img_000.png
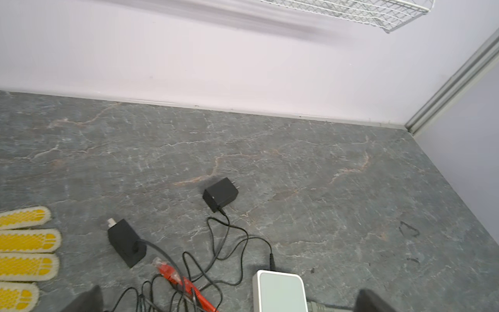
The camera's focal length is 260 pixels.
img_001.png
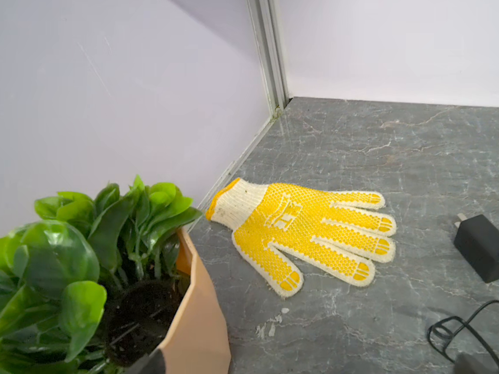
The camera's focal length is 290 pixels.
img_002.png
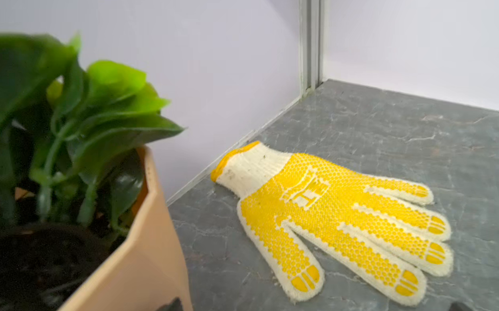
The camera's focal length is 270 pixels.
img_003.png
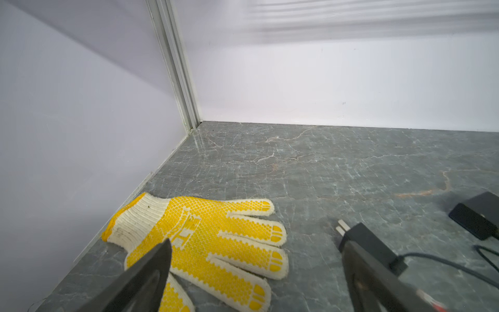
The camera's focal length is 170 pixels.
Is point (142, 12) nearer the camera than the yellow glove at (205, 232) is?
no
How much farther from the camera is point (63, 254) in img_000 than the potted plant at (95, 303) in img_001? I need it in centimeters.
16.2 cm
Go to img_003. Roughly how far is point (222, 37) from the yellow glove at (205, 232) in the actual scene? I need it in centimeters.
37.7 cm
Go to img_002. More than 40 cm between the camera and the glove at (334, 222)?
no
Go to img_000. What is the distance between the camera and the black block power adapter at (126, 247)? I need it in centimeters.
31.7 cm
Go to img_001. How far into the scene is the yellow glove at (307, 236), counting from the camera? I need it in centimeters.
33.0 cm
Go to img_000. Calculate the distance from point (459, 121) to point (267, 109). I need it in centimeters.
54.0 cm
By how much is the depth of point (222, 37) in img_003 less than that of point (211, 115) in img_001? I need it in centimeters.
9.3 cm
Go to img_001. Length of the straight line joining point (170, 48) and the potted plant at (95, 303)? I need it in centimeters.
33.4 cm
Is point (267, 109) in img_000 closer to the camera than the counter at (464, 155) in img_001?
no
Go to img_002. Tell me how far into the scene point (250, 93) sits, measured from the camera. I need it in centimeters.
42.5 cm
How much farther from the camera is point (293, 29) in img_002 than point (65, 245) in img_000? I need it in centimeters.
15.7 cm
